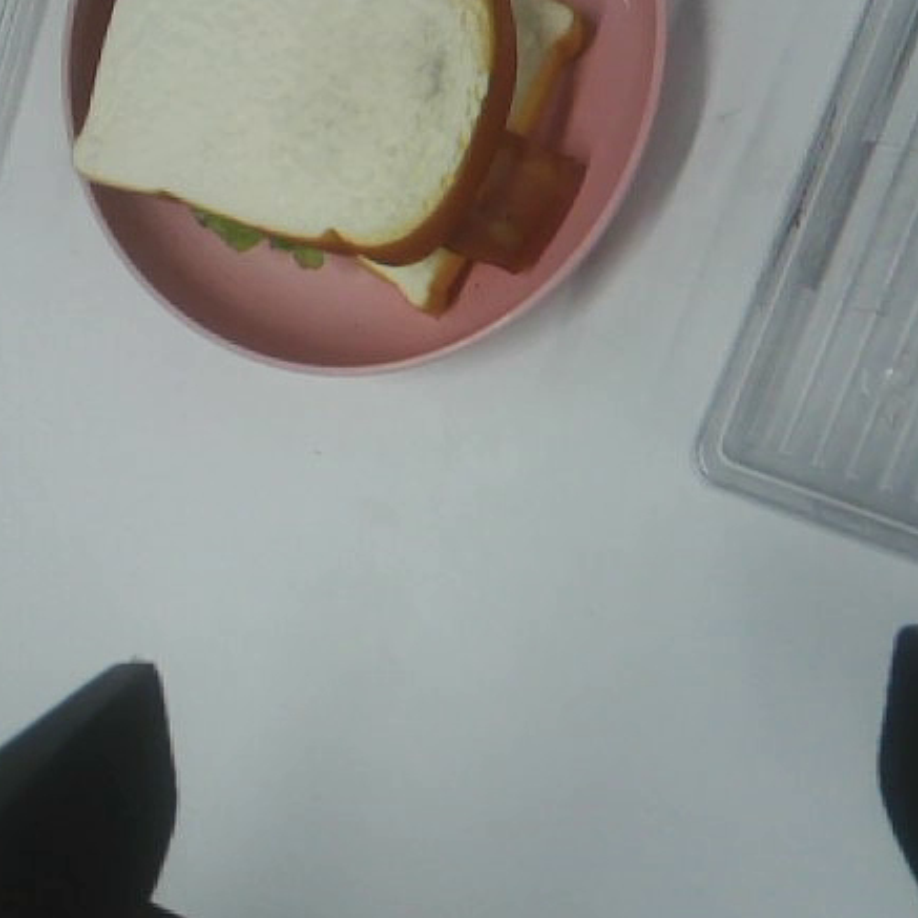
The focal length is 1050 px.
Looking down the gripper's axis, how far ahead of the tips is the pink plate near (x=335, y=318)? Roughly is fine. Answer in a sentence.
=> The along-axis distance from the fingertips to the pink plate works out to 0.26m.
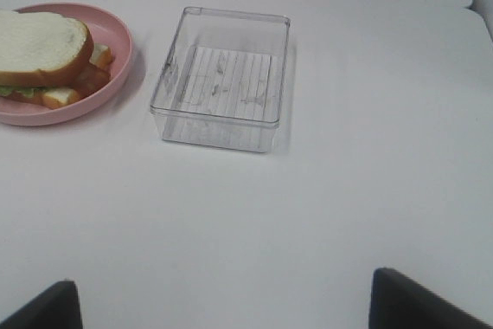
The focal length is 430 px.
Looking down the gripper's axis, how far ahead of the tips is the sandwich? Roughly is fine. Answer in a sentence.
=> The along-axis distance from the fingertips to the sandwich works out to 0.39m.
